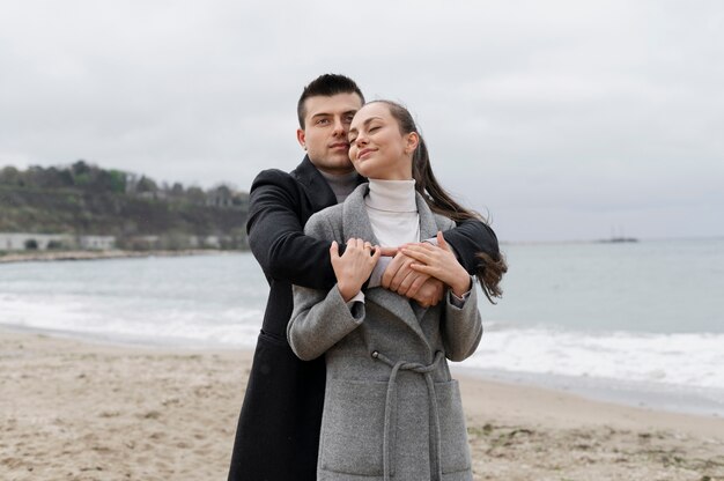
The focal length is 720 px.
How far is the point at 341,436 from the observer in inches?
66.9

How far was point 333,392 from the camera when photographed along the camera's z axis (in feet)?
5.74

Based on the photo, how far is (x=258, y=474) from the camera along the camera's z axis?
6.26 feet

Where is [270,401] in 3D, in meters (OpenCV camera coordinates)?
(-0.24, 0.43, 1.91)

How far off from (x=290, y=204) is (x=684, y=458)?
5.05 m

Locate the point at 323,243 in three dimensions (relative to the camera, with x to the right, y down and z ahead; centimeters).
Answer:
(-9, 1, 173)

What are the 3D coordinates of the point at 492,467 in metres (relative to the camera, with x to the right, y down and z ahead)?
(0.97, 1.70, 5.38)

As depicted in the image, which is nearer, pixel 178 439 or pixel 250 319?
pixel 178 439

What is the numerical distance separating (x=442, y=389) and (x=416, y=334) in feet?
0.53

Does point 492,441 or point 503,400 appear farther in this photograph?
point 503,400

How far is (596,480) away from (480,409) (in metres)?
2.47

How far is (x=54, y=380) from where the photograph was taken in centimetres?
816

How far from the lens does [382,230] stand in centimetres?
187

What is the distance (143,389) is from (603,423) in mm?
4813

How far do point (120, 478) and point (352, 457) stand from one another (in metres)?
3.57

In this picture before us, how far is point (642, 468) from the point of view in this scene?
5.42 m

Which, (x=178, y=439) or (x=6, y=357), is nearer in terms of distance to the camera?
(x=178, y=439)

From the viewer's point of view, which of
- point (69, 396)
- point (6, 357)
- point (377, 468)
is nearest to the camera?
point (377, 468)

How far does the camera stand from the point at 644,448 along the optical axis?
240 inches

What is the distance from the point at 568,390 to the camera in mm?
8859

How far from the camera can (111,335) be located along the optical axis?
49.5ft

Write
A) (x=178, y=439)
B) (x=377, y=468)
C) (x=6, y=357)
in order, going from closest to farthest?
(x=377, y=468) < (x=178, y=439) < (x=6, y=357)

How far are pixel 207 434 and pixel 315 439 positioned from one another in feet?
14.9
